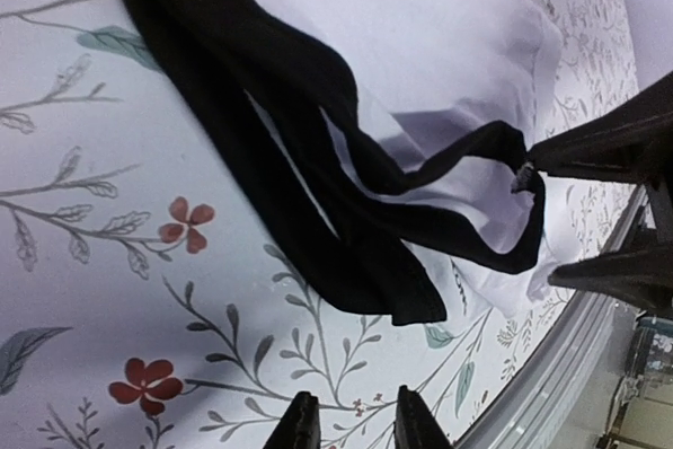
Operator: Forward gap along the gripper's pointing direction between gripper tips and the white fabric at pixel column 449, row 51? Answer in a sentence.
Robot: In the pointing direction, the distance still to close between the jaws and the white fabric at pixel column 449, row 51 is 0.098 meters.
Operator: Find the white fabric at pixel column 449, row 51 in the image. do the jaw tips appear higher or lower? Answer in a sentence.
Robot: In the image, the jaw tips appear lower than the white fabric at pixel column 449, row 51.
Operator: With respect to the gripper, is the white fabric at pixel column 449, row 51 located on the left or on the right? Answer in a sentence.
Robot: The lateral correction needed for the white fabric at pixel column 449, row 51 is to the right.
